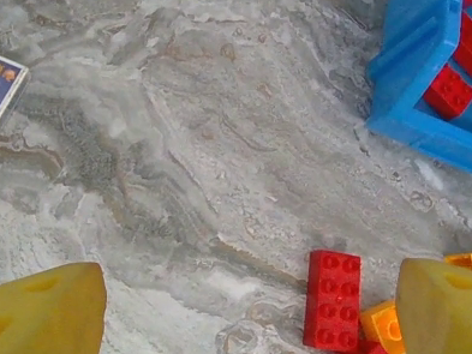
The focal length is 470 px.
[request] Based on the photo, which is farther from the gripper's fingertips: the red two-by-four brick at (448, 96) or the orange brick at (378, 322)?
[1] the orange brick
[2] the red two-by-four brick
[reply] [2]
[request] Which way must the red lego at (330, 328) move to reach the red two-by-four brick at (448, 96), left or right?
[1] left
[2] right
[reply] [2]
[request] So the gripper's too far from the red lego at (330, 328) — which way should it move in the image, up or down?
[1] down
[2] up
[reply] [1]
